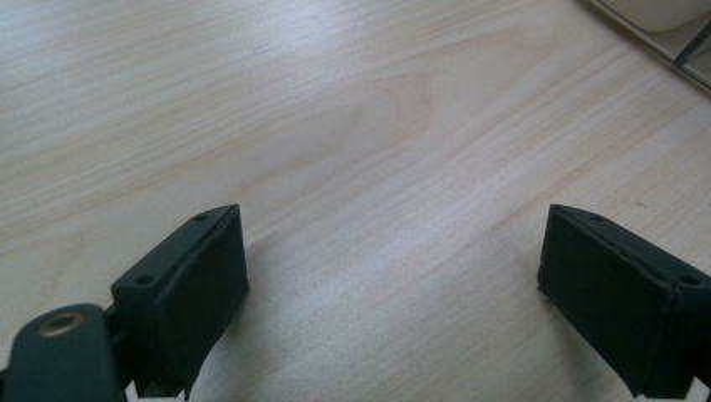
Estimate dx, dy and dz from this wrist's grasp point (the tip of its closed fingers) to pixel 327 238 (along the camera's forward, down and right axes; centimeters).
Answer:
(-0.4, 0.4, -1.8)

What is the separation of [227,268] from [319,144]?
6.0 cm

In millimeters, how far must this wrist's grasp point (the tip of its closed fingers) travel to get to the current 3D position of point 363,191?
13

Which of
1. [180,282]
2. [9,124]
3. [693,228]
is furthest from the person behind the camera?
[9,124]

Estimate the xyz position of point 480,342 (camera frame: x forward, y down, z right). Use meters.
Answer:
(0.096, 0.037, 0.033)

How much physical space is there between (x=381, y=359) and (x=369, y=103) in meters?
0.087

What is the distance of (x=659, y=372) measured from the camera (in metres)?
0.062

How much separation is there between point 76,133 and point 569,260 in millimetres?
160

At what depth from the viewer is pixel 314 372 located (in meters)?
0.093

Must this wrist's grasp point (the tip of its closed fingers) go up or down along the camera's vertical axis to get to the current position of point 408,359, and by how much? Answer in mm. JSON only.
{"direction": "down", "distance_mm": 33}

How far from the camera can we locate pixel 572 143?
12.5 centimetres

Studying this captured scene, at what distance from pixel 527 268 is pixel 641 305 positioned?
0.042m

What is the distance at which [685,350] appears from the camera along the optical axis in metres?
0.060

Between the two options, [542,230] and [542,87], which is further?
[542,87]

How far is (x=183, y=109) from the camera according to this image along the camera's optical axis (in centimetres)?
13.4

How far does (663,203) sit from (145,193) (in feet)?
0.543

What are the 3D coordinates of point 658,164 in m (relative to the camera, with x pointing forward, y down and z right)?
(0.121, -0.012, 0.101)

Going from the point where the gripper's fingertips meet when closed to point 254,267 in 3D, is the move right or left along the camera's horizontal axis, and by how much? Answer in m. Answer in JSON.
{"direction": "left", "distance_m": 0.039}

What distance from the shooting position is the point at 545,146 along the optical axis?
0.125 meters

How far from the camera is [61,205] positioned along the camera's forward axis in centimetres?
11.6

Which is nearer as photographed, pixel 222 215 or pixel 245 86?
pixel 222 215

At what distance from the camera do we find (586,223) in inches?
3.01

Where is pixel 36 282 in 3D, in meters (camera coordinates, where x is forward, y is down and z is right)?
(0.104, 0.023, -0.092)

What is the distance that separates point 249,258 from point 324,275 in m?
0.023

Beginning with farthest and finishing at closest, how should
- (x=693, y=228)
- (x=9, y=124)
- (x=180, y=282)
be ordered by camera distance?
(x=9, y=124) > (x=693, y=228) > (x=180, y=282)

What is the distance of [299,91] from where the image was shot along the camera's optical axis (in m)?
0.137

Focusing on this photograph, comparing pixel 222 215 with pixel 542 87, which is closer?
pixel 222 215
